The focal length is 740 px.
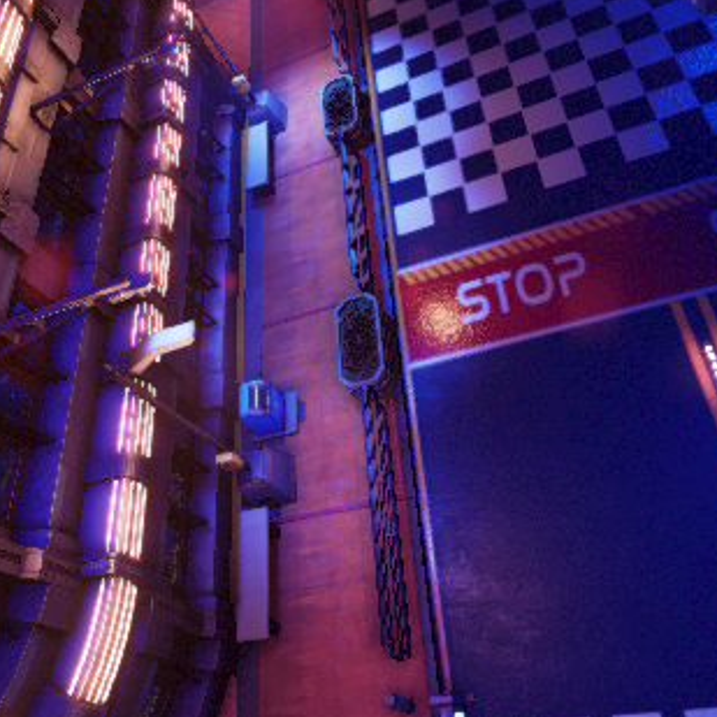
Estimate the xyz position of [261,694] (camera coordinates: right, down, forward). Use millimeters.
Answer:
(-1890, 6211, 14495)

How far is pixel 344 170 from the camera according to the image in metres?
18.2

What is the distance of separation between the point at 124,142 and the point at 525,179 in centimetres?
940

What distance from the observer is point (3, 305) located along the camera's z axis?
1127 cm

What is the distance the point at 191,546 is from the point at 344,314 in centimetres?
594

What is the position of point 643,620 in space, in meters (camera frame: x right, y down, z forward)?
(4.56, 4.15, 12.88)

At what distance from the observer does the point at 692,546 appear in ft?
42.9

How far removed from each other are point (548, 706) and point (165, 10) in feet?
58.6

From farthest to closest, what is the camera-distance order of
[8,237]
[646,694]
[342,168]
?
[342,168], [646,694], [8,237]

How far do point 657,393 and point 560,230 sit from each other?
14.3 ft

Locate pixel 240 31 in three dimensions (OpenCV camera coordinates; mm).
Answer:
(-4279, -11783, 25336)

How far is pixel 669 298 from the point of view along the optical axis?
15113 millimetres

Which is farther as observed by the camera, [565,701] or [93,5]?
[93,5]

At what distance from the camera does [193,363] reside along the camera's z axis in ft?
57.9

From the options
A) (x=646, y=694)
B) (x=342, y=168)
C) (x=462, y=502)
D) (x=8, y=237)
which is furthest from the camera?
(x=342, y=168)

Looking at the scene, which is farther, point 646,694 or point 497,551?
point 497,551

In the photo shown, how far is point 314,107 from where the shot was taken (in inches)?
857

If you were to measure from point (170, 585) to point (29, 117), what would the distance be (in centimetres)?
889

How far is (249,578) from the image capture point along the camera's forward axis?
14.8 m

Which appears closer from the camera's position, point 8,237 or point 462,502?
point 8,237

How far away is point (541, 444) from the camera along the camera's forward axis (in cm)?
1479

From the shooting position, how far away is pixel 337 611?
14648 millimetres

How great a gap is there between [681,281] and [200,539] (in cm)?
1103
